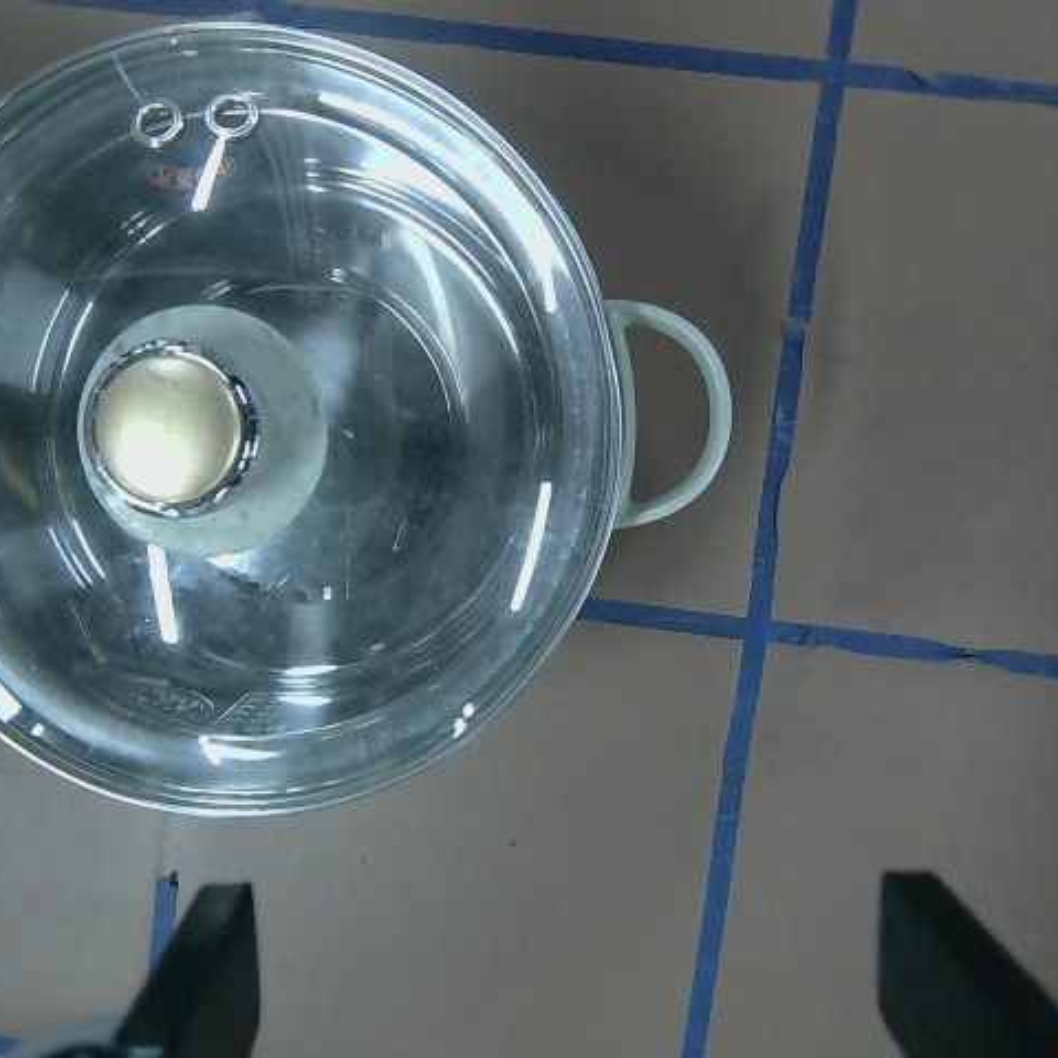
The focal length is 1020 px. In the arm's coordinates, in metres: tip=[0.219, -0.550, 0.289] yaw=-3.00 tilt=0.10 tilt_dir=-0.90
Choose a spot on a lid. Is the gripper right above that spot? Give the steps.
Lid: pixel (232, 395)
Where the gripper would land: (548, 656)
Gap right in the picture ≈ -0.080 m
Gap up in the picture ≈ 0.094 m
Picture right, in the arm's axes = (cos(yaw), sin(yaw)) = (cos(-3.00), sin(-3.00)) = (-0.990, -0.141)
Picture up, in the arm's axes = (-sin(yaw), cos(yaw)) = (0.141, -0.990)
Move = gap right · picture right + gap up · picture up = -0.080 · (-0.990, -0.141) + 0.094 · (0.141, -0.990) = (0.092, -0.082) m
New position = tip + move = (0.219, -0.550) + (0.092, -0.082) = (0.311, -0.632) m
Length of the move = √(0.092² + (-0.082)²) = 0.123 m
Lined up (within 0.02 m)? 0.123 ≥ 0.02, so no
